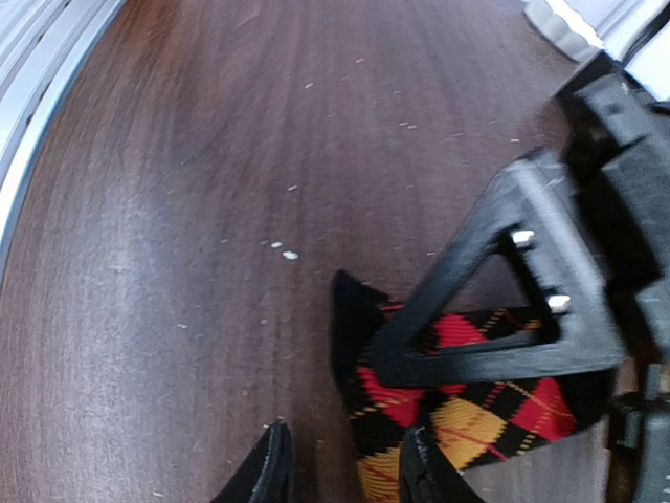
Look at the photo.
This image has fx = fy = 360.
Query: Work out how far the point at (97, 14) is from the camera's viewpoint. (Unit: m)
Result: 0.159
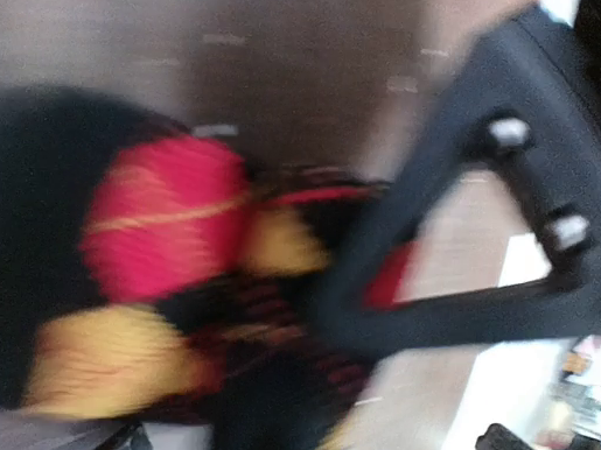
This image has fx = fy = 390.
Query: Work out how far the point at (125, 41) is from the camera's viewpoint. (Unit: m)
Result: 0.074
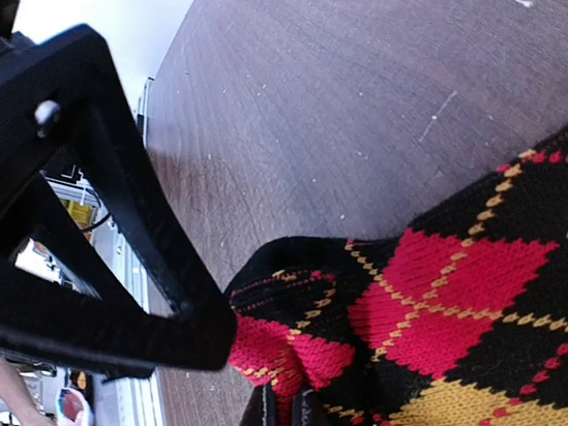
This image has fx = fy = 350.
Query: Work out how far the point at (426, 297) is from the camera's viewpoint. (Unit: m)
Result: 0.074
